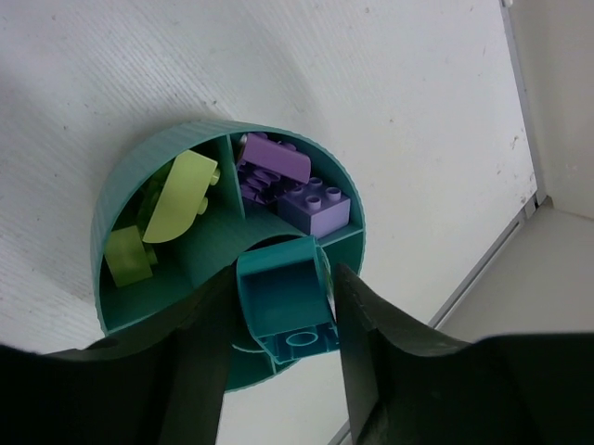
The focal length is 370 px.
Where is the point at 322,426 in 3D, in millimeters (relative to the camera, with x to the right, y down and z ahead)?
(28, 241, 434)

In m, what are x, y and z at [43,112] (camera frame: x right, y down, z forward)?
(-0.143, -0.063, 0.203)

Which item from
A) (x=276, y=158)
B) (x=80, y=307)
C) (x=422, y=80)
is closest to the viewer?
(x=276, y=158)

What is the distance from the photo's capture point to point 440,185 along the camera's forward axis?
0.402m

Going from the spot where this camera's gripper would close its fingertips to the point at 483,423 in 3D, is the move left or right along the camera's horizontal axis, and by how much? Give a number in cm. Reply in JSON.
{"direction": "right", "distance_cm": 2.5}

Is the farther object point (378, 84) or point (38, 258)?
point (378, 84)

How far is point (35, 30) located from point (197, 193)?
0.412ft

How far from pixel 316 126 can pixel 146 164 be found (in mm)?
163

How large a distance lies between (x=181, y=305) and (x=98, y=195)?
166 mm

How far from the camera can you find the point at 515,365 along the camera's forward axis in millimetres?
33

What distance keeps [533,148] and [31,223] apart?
54.7 centimetres

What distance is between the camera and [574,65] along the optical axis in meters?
0.393

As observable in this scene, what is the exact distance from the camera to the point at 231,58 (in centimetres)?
24.6

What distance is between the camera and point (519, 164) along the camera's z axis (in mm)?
473

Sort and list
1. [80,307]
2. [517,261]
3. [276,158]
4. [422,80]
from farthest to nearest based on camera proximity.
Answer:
[517,261], [422,80], [80,307], [276,158]

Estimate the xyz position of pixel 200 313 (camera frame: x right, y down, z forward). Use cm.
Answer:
(-2.5, 2.3, 9.3)

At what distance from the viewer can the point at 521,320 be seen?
0.504m

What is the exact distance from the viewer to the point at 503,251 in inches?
22.06

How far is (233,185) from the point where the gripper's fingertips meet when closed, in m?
0.056

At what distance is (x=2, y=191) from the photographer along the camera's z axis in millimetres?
205

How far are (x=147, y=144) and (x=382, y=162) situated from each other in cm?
21.7

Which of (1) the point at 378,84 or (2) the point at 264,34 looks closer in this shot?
(2) the point at 264,34

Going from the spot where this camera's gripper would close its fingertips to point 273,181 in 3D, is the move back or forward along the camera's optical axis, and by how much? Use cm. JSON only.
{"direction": "forward", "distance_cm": 4.1}

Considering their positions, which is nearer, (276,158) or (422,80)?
(276,158)

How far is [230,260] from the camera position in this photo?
0.163 m

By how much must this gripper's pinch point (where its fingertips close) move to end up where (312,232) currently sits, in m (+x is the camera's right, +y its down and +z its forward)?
(0.013, -0.015, 0.063)

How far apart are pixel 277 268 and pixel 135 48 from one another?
167 millimetres
